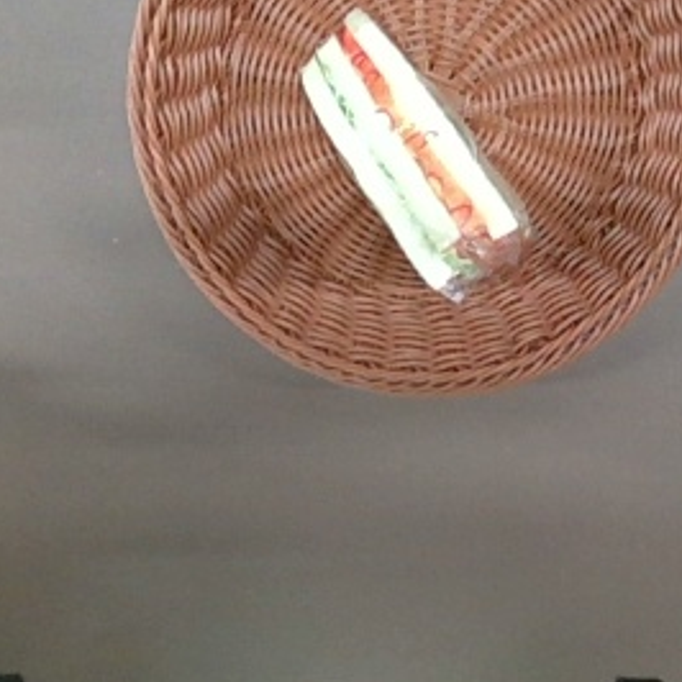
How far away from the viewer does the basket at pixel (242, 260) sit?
The camera is 20.8 in from the basket at pixel (242, 260).

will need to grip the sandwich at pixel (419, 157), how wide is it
Something like 2.1 in.

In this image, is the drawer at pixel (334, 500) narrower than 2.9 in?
This photo doesn't show any drawer.

